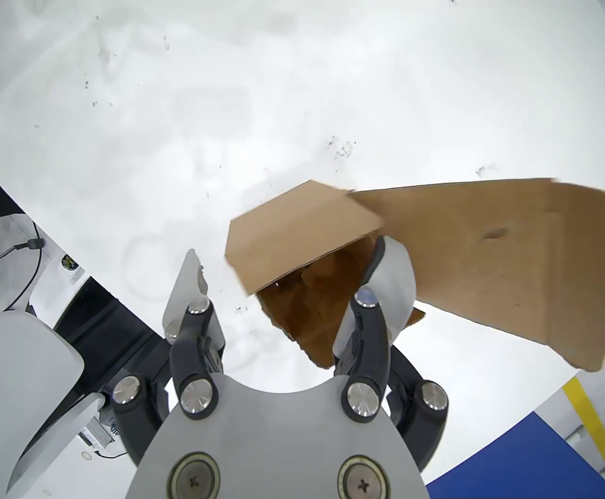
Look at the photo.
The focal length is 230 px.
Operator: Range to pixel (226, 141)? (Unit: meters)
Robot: I'd estimate 0.213 m.
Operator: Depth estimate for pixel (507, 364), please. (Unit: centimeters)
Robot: Roughly 24.0 cm.
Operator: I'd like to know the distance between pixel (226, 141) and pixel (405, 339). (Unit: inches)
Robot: Roughly 10.8 in.
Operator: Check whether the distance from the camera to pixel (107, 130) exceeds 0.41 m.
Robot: Nope.
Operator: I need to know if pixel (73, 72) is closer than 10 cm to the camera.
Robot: Nope.
